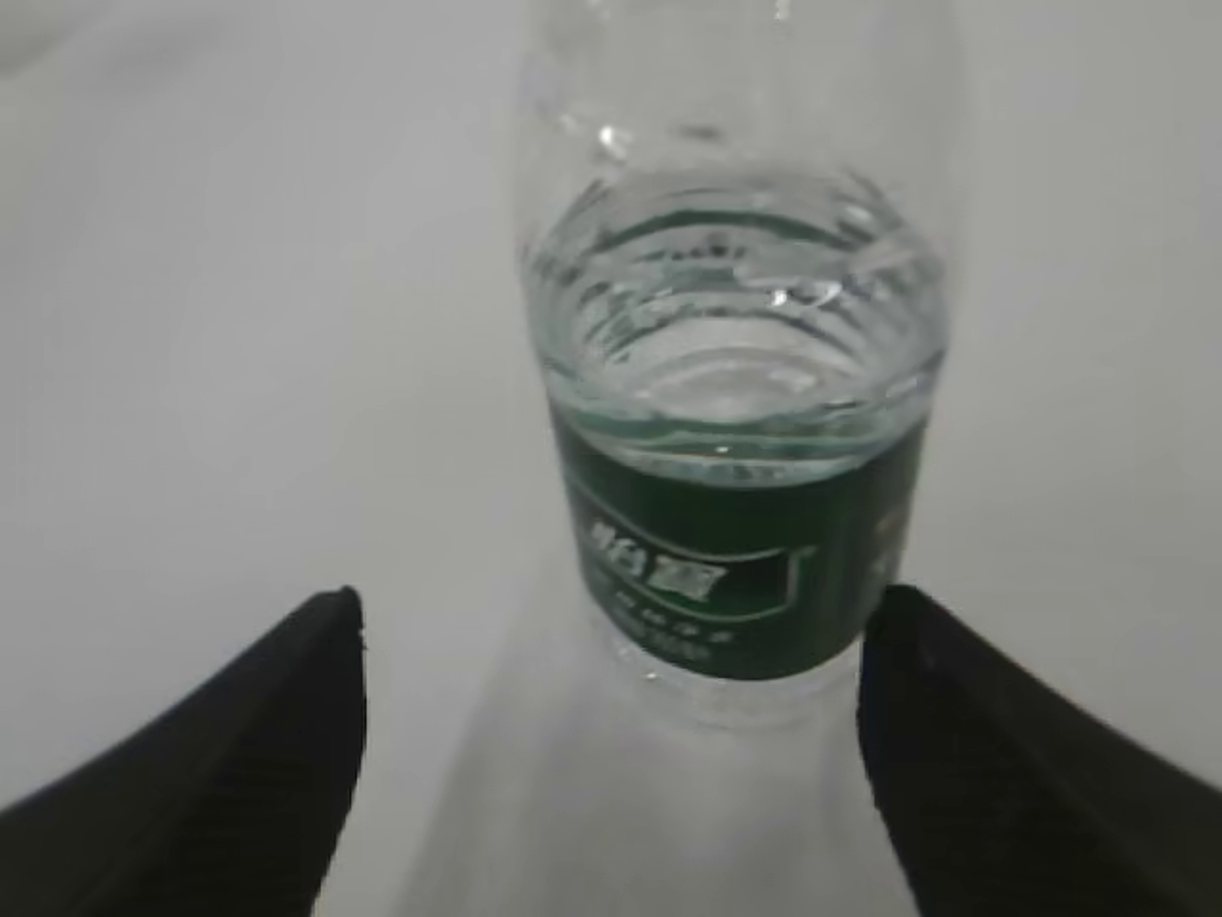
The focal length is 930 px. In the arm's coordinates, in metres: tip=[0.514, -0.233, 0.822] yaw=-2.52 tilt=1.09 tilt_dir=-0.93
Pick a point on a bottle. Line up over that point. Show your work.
Bottle: at (736, 163)
Spot straight below the gripper: (612, 775)
Gap right in the image ~ 0.044 m
Gap up in the image ~ 0.196 m
Image right, in the arm's axes = (cos(yaw), sin(yaw)) = (cos(-2.52), sin(-2.52)) = (-0.813, -0.582)
Image up, in the arm's axes = (-sin(yaw), cos(yaw)) = (0.582, -0.813)
Move = gap right * image right + gap up * image up = 0.044 * (-0.813, -0.582) + 0.196 * (0.582, -0.813) = (0.078, -0.185) m
Target = tip + move = (0.514, -0.233) + (0.078, -0.185) = (0.592, -0.418) m
Length of the move = sqrt(0.078**2 + (-0.185)**2) = 0.201 m
Lined up already (within 0.02 m)? 0.201 >= 0.02, so no
